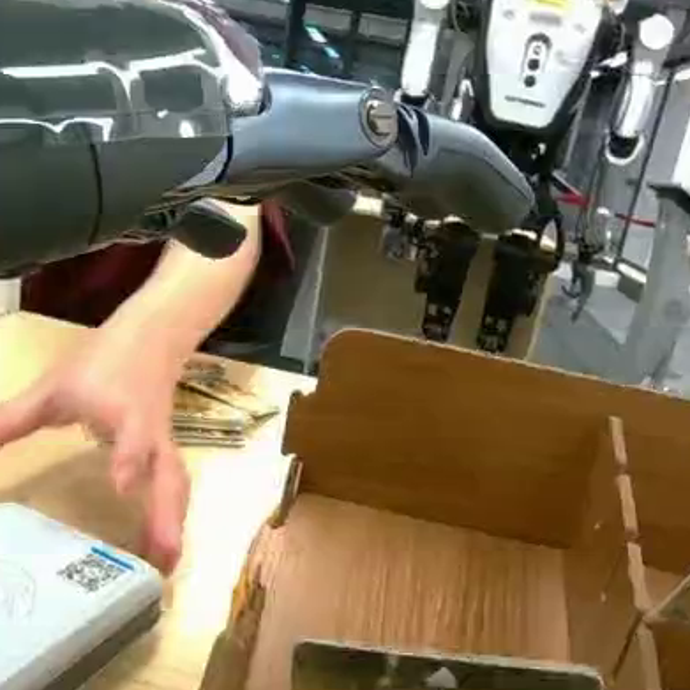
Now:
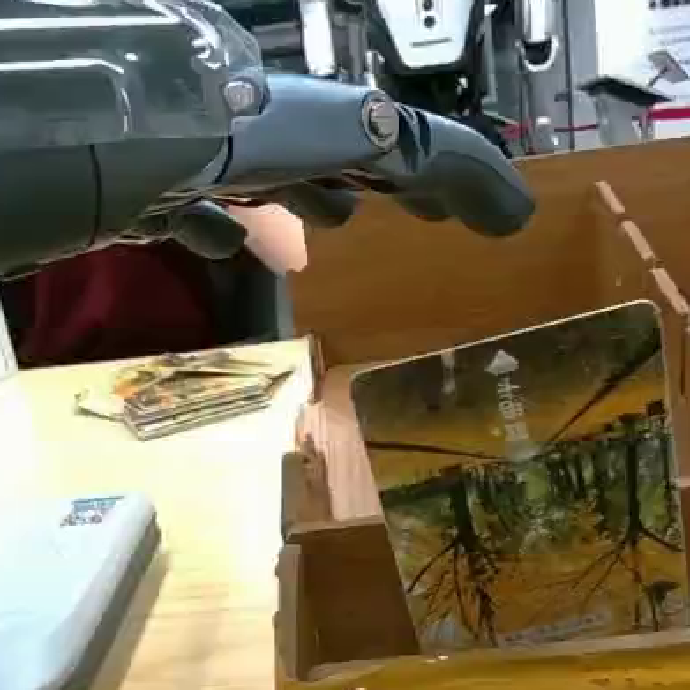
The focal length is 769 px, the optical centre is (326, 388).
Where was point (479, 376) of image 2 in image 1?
[415, 682]
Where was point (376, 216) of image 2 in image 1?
[394, 373]
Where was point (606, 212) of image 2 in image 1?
[609, 451]
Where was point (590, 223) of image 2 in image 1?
[592, 447]
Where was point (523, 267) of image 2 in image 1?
[515, 466]
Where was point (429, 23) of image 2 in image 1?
[529, 82]
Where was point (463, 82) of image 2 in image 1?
[542, 148]
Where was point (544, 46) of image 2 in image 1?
[630, 142]
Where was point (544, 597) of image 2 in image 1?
out of view
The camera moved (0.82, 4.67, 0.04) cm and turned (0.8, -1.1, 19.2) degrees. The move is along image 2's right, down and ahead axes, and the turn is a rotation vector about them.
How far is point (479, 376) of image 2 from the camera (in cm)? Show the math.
Match in image 1: (415, 682)
Lens distortion: small
Corrected for the turn = (415, 682) rotated by (-0.8, 1.1, -19.2) degrees = (525, 647)
Disparity in y = 647 - 376 = 271 px
Pixels from centre = 647 - 388 = 259 px
Depth = (focal length * move down - pixels from centre * move ahead) / disparity = (769 * 4.67 - 259 * 0.04) / 271 = (3591.23 - 10.36) / 271 = 3580.87 / 271 = 13.2 cm
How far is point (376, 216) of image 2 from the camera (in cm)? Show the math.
Match in image 1: (394, 373)
Lens distortion: small
Corrected for the turn = (394, 373) rotated by (-0.8, 1.1, -19.2) degrees = (402, 360)
Disparity in y = 360 - 216 = 144 px
Pixels from centre = 360 - 388 = -28 px
Depth = (focal length * move down - pixels from centre * move ahead) / disparity = (769 * 4.67 - (-28) * 0.04) / 144 = (3591.23 - (-1.12)) / 144 = 3592.35 / 144 = 24.9 cm
